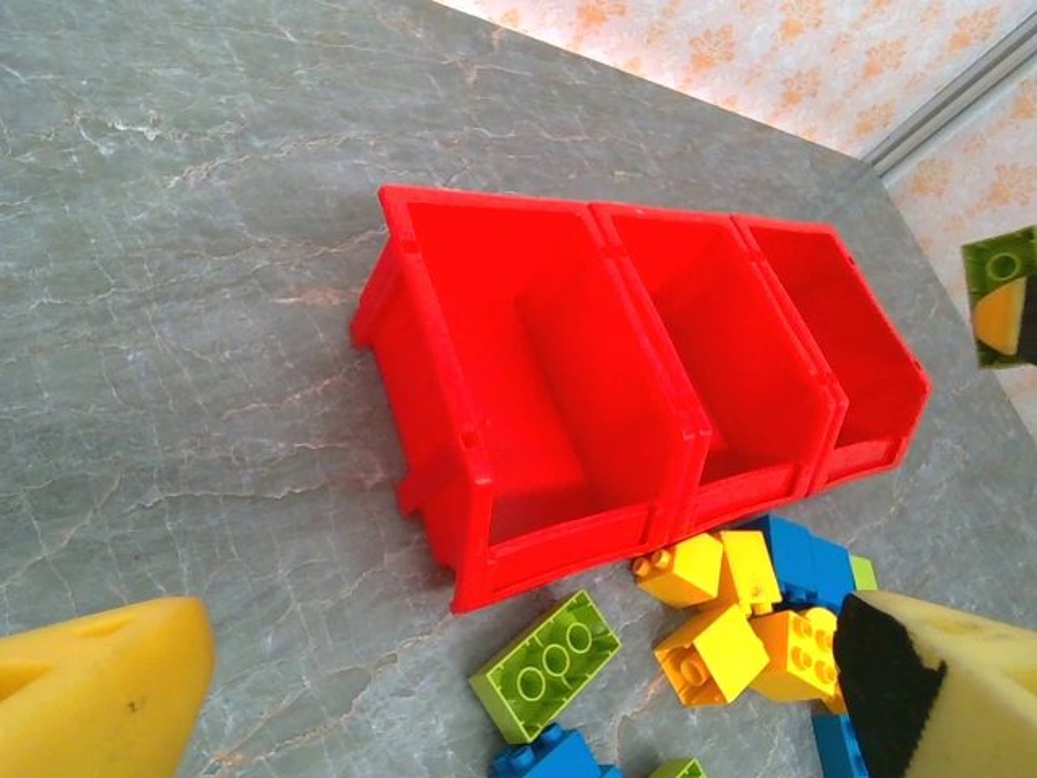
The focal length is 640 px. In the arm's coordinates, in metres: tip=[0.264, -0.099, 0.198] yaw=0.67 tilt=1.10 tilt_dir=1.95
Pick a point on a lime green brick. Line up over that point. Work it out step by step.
Lime green brick: at (862, 566)
Spot straight below the gripper: (273, 728)
Offset right in the picture ≈ 0.320 m
Offset up in the picture ≈ 0.096 m
Picture right, in the arm's axes = (cos(yaw), sin(yaw)) = (cos(0.67), sin(0.67)) = (0.784, 0.621)
Picture up, in the arm's axes = (-sin(yaw), cos(yaw)) = (-0.621, 0.784)
Move = offset right · picture right + offset up · picture up = 0.320 · (0.784, 0.621) + 0.096 · (-0.621, 0.784) = (0.191, 0.274) m
Target = tip + move = (0.264, -0.099) + (0.191, 0.274) = (0.455, 0.175) m
Length of the move = √(0.191² + 0.274²) = 0.334 m
Already lined up (within 0.02 m)? 0.334 ≥ 0.02, so no
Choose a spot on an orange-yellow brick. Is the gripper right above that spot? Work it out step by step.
Orange-yellow brick: at (715, 655)
Spot straight below the gripper: (273, 728)
Offset right in the picture ≈ 0.190 m
Offset up in the picture ≈ 0.036 m
Picture right, in the arm's axes = (cos(yaw), sin(yaw)) = (cos(0.67), sin(0.67)) = (0.784, 0.621)
Picture up, in the arm's axes = (-sin(yaw), cos(yaw)) = (-0.621, 0.784)
Move = offset right · picture right + offset up · picture up = 0.190 · (0.784, 0.621) + 0.036 · (-0.621, 0.784) = (0.127, 0.146) m
Target = tip + move = (0.264, -0.099) + (0.127, 0.146) = (0.391, 0.047) m
Length of the move = √(0.127² + 0.146²) = 0.194 m
Lined up (within 0.02 m)? 0.194 ≥ 0.02, so no
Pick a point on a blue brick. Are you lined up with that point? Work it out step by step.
Blue brick: at (840, 754)
Spot straight below the gripper: (273, 728)
Offset right in the picture ≈ 0.286 m
Offset up in the picture ≈ -0.003 m
Picture right, in the arm's axes = (cos(yaw), sin(yaw)) = (cos(0.67), sin(0.67)) = (0.784, 0.621)
Picture up, in the arm's axes = (-sin(yaw), cos(yaw)) = (-0.621, 0.784)
Move = offset right · picture right + offset up · picture up = 0.286 · (0.784, 0.621) + (-0.003) · (-0.621, 0.784) = (0.226, 0.175) m
Target = tip + move = (0.264, -0.099) + (0.226, 0.175) = (0.490, 0.076) m
Length of the move = √(0.226² + 0.175²) = 0.286 m
Lined up (within 0.02 m)? 0.286 ≥ 0.02, so no
